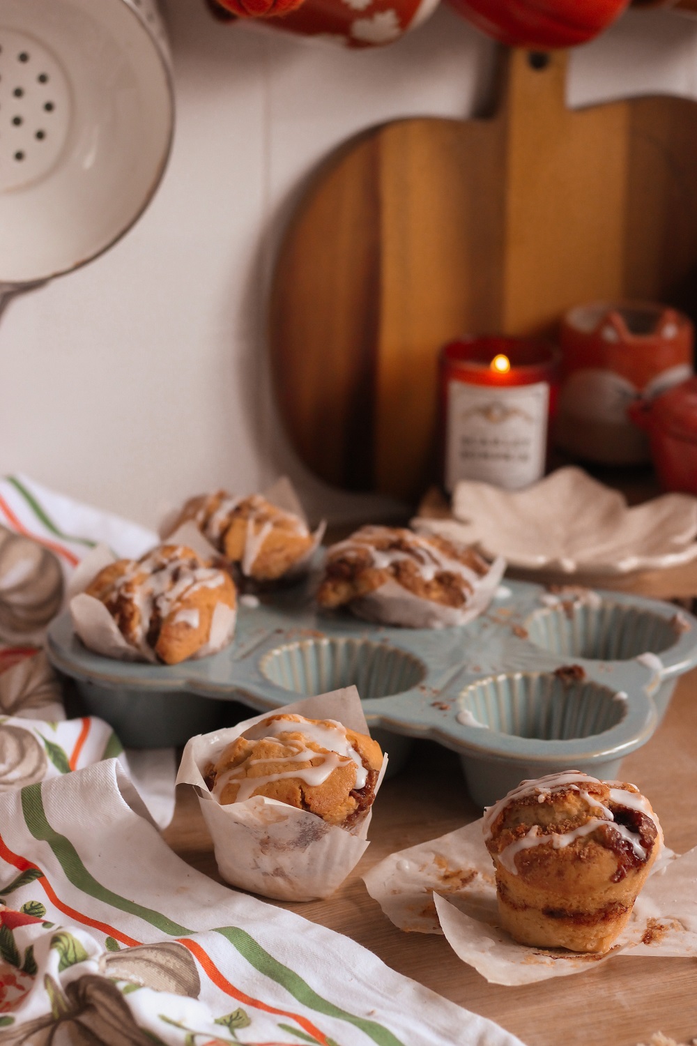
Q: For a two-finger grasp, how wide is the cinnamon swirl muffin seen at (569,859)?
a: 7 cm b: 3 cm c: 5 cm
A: a
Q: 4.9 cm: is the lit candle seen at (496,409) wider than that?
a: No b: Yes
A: b
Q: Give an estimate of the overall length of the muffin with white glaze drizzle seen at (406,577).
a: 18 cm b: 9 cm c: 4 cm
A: b
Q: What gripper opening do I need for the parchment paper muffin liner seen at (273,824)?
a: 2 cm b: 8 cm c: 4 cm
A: b
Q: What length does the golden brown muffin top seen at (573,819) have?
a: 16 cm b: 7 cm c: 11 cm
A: b
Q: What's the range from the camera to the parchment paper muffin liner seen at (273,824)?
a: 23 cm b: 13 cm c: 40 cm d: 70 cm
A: d
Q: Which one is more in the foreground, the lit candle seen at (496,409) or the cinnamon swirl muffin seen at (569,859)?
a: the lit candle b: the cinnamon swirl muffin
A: b
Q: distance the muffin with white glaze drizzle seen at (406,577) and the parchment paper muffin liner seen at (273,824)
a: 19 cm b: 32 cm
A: a
